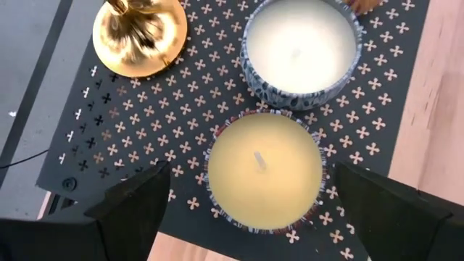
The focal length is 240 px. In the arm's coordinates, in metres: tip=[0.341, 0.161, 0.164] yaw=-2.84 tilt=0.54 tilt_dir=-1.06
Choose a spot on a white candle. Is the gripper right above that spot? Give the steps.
White candle: pixel (301, 43)
Where the gripper would land: (256, 173)
Gap right in the image ~ 0.025 m
Gap up in the image ~ 0.066 m
Image right, in the arm's axes = (cos(yaw), sin(yaw)) = (cos(-2.84), sin(-2.84)) = (-0.955, -0.297)
Image up, in the arm's axes = (-sin(yaw), cos(yaw)) = (0.297, -0.955)
Move = gap right * image right + gap up * image up = 0.025 * (-0.955, -0.297) + 0.066 * (0.297, -0.955) = (-0.004, -0.070) m
New position = tip + move = (0.341, 0.161) + (-0.004, -0.070) = (0.337, 0.091) m
Length of the move = sqrt((-0.004)**2 + (-0.070)**2) = 0.070 m
Lined up (within 0.02 m)? 0.070 >= 0.02, so no
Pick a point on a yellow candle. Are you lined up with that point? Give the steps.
Yellow candle: pixel (264, 170)
Where the gripper would land: (256, 173)
Gap right in the image ~ 0.005 m
Gap up in the image ~ 0.002 m
Image right, in the arm's axes = (cos(yaw), sin(yaw)) = (cos(-2.84), sin(-2.84)) = (-0.955, -0.297)
Image up, in the arm's axes = (-sin(yaw), cos(yaw)) = (0.297, -0.955)
Move = gap right * image right + gap up * image up = 0.005 * (-0.955, -0.297) + 0.002 * (0.297, -0.955) = (-0.004, -0.003) m
New position = tip + move = (0.341, 0.161) + (-0.004, -0.003) = (0.337, 0.158) m
Length of the move = sqrt((-0.004)**2 + (-0.003)**2) = 0.005 m
Lined up (within 0.02 m)? 0.005 < 0.02, so yes
